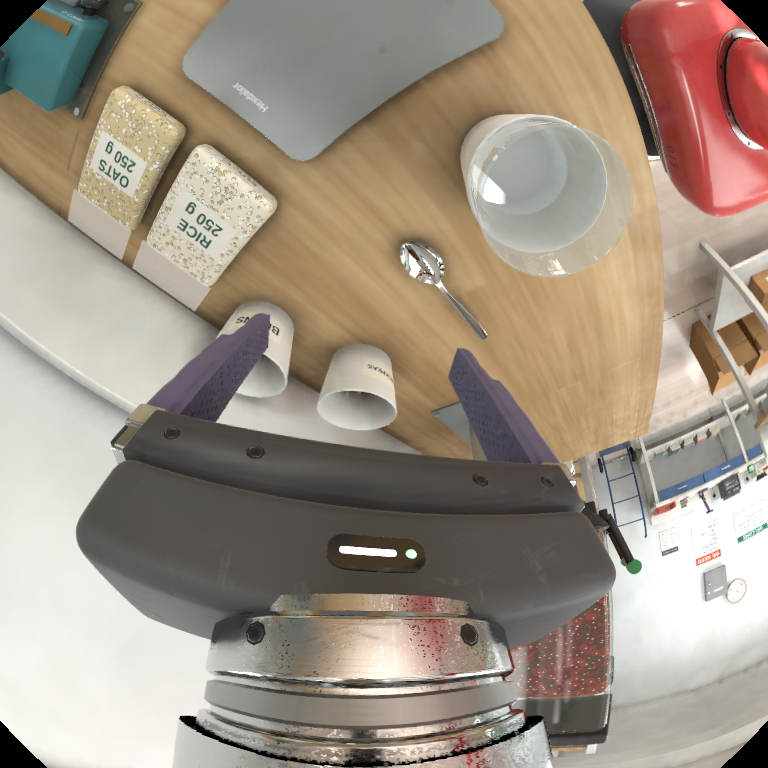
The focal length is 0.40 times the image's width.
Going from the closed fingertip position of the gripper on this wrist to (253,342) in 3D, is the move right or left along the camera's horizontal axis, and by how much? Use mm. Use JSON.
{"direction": "left", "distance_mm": 60}

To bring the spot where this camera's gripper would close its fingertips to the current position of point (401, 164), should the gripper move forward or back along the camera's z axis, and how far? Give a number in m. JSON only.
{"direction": "forward", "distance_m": 0.025}

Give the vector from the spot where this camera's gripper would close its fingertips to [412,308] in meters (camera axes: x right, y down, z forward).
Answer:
(0.050, -0.069, 0.172)

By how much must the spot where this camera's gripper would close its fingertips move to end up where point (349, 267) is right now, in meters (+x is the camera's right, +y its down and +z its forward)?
(-0.025, -0.106, 0.124)

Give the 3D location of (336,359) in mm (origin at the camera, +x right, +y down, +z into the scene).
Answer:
(-67, -35, 431)

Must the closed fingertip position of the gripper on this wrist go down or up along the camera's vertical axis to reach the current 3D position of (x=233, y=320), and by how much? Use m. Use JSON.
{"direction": "up", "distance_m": 0.053}

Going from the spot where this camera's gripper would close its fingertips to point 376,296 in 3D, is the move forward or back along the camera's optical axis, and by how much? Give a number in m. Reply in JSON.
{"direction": "forward", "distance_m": 0.158}

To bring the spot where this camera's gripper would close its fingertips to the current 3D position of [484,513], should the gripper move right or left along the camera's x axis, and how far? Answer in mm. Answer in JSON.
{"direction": "right", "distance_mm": 39}

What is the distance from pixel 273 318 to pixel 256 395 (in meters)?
0.112

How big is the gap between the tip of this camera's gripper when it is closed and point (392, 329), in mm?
211

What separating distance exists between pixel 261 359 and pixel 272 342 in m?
0.100

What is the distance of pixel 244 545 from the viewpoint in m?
0.046

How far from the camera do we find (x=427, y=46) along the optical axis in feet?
0.417

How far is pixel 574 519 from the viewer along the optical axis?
0.219ft

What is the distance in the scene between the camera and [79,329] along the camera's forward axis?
9.20 inches

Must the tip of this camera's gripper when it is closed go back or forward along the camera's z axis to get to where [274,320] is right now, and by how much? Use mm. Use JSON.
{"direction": "forward", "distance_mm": 157}

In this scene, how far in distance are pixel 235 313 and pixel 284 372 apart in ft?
0.351

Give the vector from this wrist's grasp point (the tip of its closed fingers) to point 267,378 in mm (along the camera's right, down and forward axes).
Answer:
(-150, 18, 208)

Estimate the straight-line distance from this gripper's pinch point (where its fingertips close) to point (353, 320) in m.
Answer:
0.203

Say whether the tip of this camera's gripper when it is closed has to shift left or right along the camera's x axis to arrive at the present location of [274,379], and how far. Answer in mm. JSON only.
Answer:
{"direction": "left", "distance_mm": 137}
